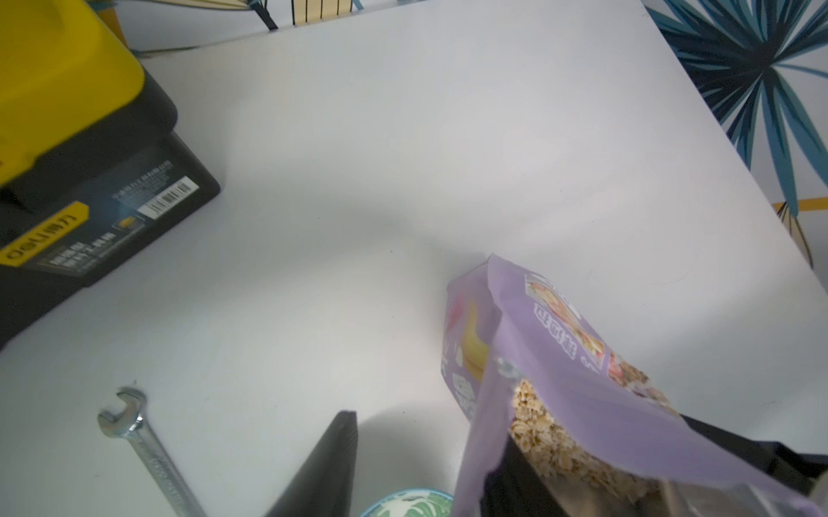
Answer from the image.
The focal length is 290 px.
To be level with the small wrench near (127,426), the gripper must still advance 8cm.
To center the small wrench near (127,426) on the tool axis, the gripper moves 22cm to the left and 12cm down.
